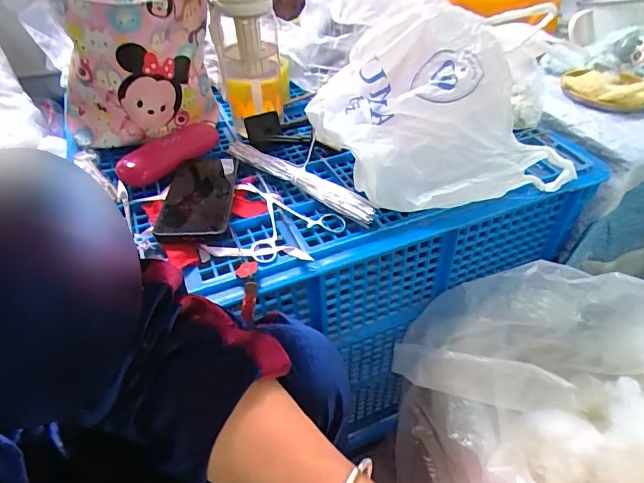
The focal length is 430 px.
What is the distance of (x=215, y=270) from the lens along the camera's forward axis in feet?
1.488

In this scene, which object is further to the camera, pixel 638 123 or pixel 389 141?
pixel 638 123

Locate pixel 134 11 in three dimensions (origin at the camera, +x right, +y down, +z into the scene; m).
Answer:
(-0.205, -0.251, 0.470)

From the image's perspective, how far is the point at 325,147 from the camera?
60.3cm

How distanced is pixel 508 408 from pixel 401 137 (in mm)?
340

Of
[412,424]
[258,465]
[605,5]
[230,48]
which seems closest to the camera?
[258,465]

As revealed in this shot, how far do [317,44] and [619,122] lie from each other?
1.488 feet

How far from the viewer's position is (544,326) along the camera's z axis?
1.581 feet

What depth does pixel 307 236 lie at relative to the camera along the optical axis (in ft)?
1.613

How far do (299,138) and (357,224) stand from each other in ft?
0.689

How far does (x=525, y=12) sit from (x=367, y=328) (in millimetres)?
436

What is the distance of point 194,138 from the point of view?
1.939 ft

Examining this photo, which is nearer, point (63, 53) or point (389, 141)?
point (389, 141)

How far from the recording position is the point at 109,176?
0.579 metres

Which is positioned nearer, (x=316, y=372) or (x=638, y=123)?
(x=316, y=372)

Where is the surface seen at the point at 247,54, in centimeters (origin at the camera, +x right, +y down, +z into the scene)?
(-10.7, -26.8, 61.7)

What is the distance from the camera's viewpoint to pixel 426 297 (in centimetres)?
58.4

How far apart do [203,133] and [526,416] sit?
54.9 centimetres

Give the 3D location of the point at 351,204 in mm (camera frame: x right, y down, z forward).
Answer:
(34, -42, 484)

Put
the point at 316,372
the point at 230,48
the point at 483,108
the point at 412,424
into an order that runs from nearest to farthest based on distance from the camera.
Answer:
1. the point at 316,372
2. the point at 483,108
3. the point at 412,424
4. the point at 230,48

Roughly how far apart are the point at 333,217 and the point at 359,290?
9.4cm

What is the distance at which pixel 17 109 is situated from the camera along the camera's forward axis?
31.36 inches

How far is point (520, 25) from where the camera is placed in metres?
0.540
